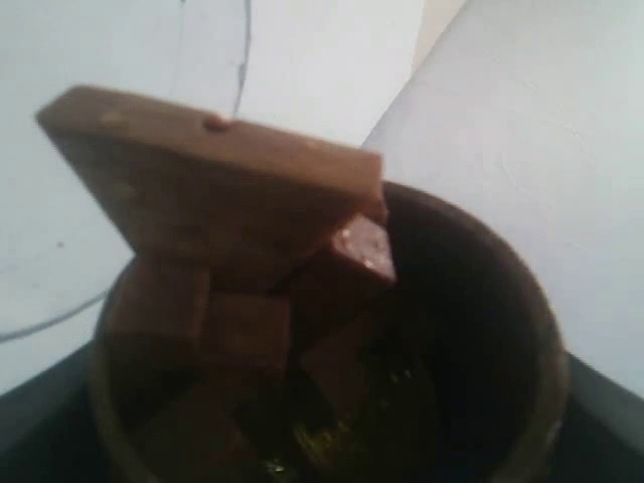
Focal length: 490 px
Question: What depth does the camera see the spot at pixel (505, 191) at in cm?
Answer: 81

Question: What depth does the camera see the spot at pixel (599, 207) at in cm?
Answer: 79

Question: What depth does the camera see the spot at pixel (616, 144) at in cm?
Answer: 84

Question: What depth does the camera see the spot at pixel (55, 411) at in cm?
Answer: 7

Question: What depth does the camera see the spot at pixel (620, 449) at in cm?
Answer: 6

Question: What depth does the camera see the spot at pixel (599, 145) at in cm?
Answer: 85

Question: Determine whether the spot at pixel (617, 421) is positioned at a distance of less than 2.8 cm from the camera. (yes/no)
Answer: No

